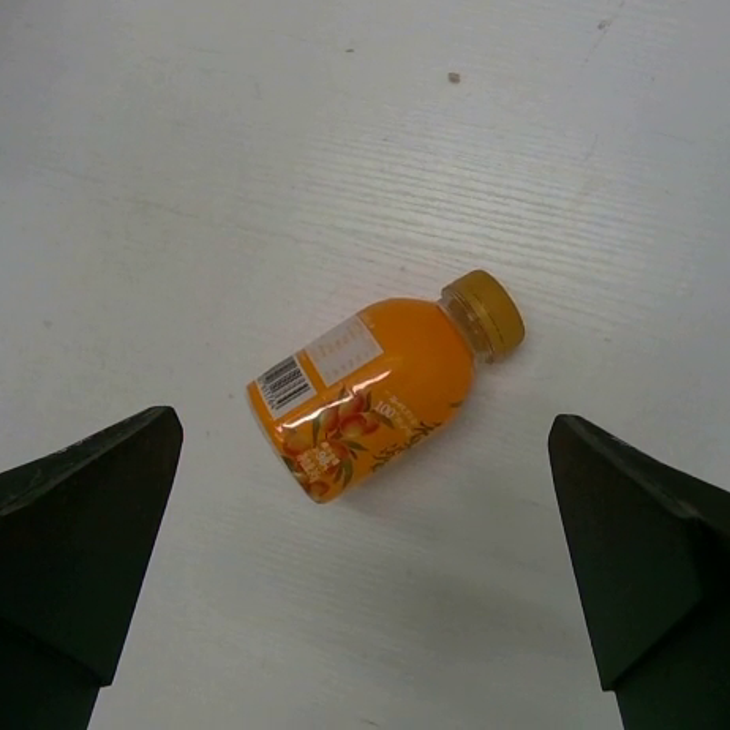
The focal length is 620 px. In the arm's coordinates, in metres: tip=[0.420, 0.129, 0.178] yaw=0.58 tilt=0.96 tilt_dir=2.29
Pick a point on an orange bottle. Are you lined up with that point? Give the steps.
Orange bottle: at (362, 394)
Where the gripper would land, going straight down: (424, 415)
Offset right in the image ≈ -0.023 m
Offset up in the image ≈ 0.008 m
Image right, in the arm's axes = (cos(yaw), sin(yaw)) = (cos(0.58), sin(0.58)) = (0.836, 0.548)
Image up, in the arm's axes = (-sin(yaw), cos(yaw)) = (-0.548, 0.836)
Move = offset right · image right + offset up · image up = -0.023 · (0.836, 0.548) + 0.008 · (-0.548, 0.836) = (-0.024, -0.006) m
Target = tip + move = (0.420, 0.129) + (-0.024, -0.006) = (0.396, 0.123) m
Length of the move = √((-0.024)² + (-0.006)²) = 0.025 m
Lined up (within 0.02 m)? 0.025 ≥ 0.02, so no
